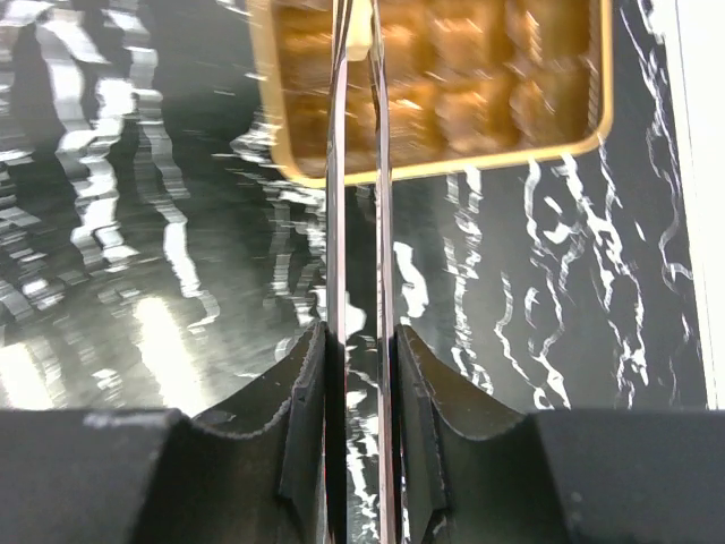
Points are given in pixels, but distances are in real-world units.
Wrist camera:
Q: I'm wondering how far pixel (475, 56) is from pixel (397, 92). Tell me briefly.
A: Close to 0.053 m.
Q: Where along the depth axis is pixel (206, 393), counting from the camera? Answer in a sentence.
A: The depth is 0.301 m.
Q: At what distance from the camera does the golden box at (476, 153) appear? Tell me briefly.
A: Roughly 0.278 m.
Q: Any idea how far pixel (656, 309) is from the golden box at (476, 153)? Tell me briefly.
A: ~0.184 m
